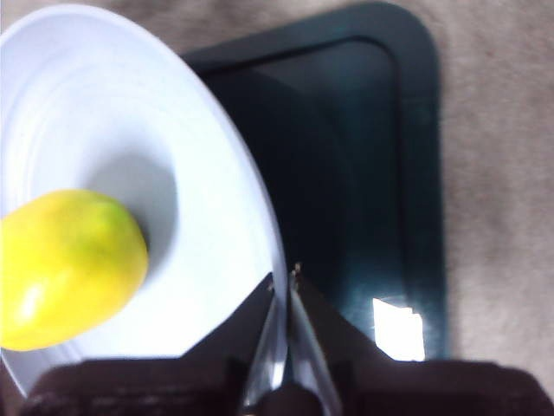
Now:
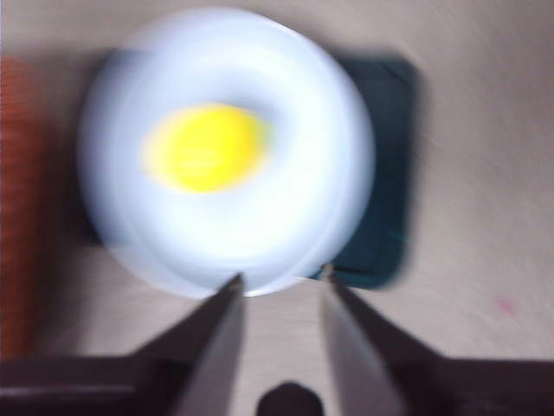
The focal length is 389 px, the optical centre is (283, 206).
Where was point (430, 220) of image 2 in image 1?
[478, 316]
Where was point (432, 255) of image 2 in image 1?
hidden
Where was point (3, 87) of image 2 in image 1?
out of view
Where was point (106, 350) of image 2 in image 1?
out of view
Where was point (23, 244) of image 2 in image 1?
out of view
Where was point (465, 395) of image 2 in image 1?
on the gripper
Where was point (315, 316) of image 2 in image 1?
out of view
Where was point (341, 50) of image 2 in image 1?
[247, 24]
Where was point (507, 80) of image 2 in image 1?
out of view
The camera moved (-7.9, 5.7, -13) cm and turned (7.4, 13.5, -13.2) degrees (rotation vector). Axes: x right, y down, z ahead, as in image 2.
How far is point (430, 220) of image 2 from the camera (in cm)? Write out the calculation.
In image 1: (478, 316)
Lens distortion: small
With the camera's turn undone = (478, 316) rotated by (-7.4, -13.5, 13.2) degrees = (347, 392)
Shift in y = 392 − 220 = 172 px
Pixels from centre = 392 − 206 = 186 px
Depth = (focal length × move down − pixels from centre × move ahead) ÷ shift = (389 × 5.7 − 186 × (-13)) ÷ 172 = (2217.3 − (-2418)) ÷ 172 = 4635.3 ÷ 172 = 26.9 cm
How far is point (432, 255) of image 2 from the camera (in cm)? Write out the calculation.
In image 1: hidden, so can't triangulate
Depth ≈ 26.8 cm
